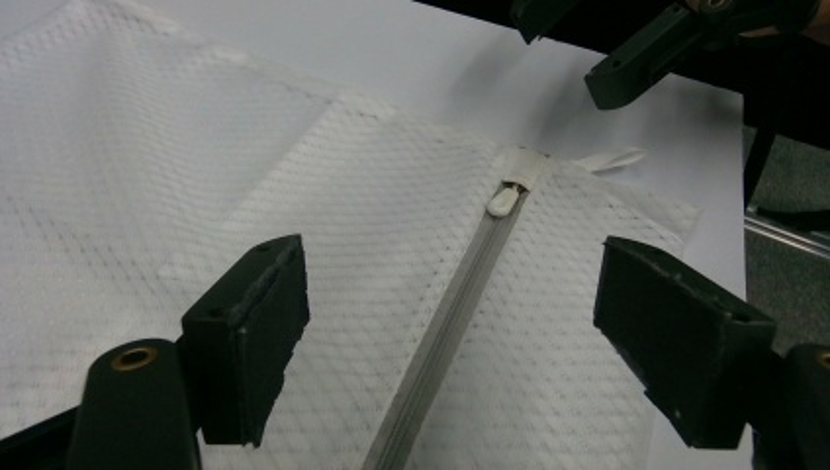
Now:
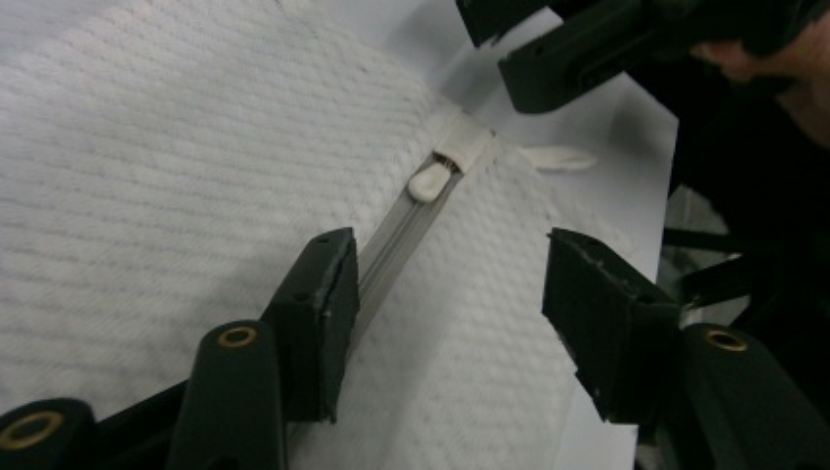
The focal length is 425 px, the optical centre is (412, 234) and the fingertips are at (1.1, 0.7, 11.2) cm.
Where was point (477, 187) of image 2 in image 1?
[542, 197]
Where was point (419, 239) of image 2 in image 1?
[503, 244]
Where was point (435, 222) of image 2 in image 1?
[513, 229]
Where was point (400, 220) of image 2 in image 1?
[486, 232]
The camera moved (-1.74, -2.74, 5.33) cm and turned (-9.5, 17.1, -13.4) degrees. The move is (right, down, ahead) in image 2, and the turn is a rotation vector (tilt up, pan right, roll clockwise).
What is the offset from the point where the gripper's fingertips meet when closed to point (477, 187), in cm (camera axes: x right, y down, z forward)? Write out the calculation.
Match in image 1: (542, 197)
Lens distortion: small
With the camera's turn undone = (542, 197) rotated by (9.5, -17.1, 13.4) degrees = (427, 144)
Parallax in x = 427 - 477 = -50 px
Pixels from centre = 427 - 412 = 15 px
Depth = (focal length * move right - pixels from centre * move ahead) / parallax = (425 * (-1.74) - 15 * 5.33) / (-50) = (-739.5 - 79.95) / (-50) = -819.45 / (-50) = 16.4 cm
Right of the camera = (x - centre x) * depth / focal length = (477 - 412) * 16.4 / 425 = 2.5 cm
Down from the camera = (y - centre y) * depth / focal length = (187 - 234) * 16.4 / 425 = -1.8 cm
Offset = (right, down, depth) - fingertips = (2.5, -1.8, 16.4) - (1.1, 0.7, 11.2) = (1.4, -2.5, 5.2) cm
Between the fingers? no
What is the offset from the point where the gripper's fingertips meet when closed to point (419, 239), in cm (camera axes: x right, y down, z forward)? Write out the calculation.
Match in image 1: (503, 244)
Lens distortion: small
With the camera's turn undone = (503, 244) rotated by (9.5, -17.1, 13.4) degrees = (379, 180)
Parallax in y = 180 - 239 = -59 px
Pixels from centre = 180 - 234 = -54 px
Depth = (focal length * move down - pixels from centre * move ahead) / parallax = (425 * (-2.74) - (-54) * 5.33) / (-59) = (-1164.5 - (-287.82)) / (-59) = -876.68 / (-59) = 14.9 cm
Right of the camera = (x - centre x) * depth / focal length = (419 - 412) * 14.9 / 425 = 0.2 cm
Down from the camera = (y - centre y) * depth / focal length = (239 - 234) * 14.9 / 425 = 0.2 cm
Offset = (right, down, depth) - fingertips = (0.2, 0.2, 14.9) - (1.1, 0.7, 11.2) = (-0.9, -0.5, 3.7) cm
Between the fingers? no
